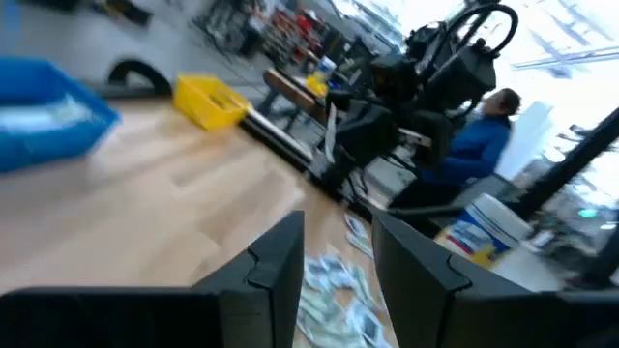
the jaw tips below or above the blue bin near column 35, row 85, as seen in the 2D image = below
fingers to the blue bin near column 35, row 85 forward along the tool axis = 27.0 centimeters
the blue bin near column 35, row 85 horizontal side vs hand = left
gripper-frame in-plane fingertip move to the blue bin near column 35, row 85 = left: 32.5 centimeters, up: 3.3 centimeters
